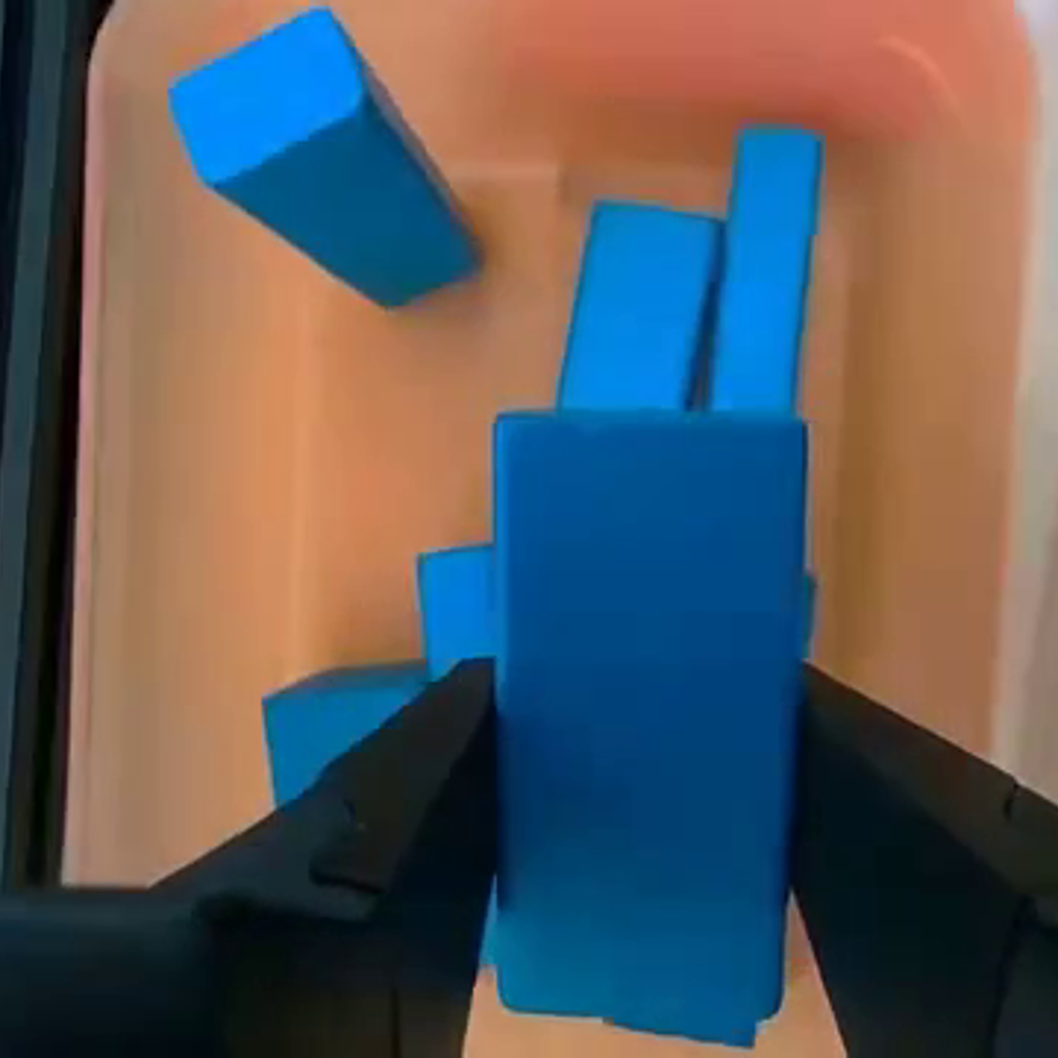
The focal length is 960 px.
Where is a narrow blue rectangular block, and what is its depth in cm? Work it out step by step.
Pixel: (650, 248)
Edge pixels: (577, 301), (705, 324)
Size in pixels = √((705 − 577)² + (324 − 301)²) = 130 px
Real size ≈ 2.3 cm
Distance from the camera = focal length × real size ÷ size in pixels = 960 × 2.3 ÷ 130 = 17.0 cm
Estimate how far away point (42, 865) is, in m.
0.196
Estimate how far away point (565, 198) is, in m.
0.190
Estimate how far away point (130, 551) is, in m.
0.196
